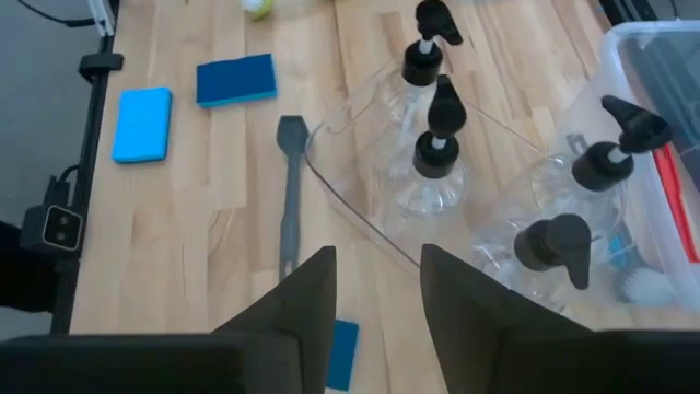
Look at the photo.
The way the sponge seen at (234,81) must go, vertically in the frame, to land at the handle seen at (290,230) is down.
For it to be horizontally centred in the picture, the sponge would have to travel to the right.
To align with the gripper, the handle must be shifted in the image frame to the right.
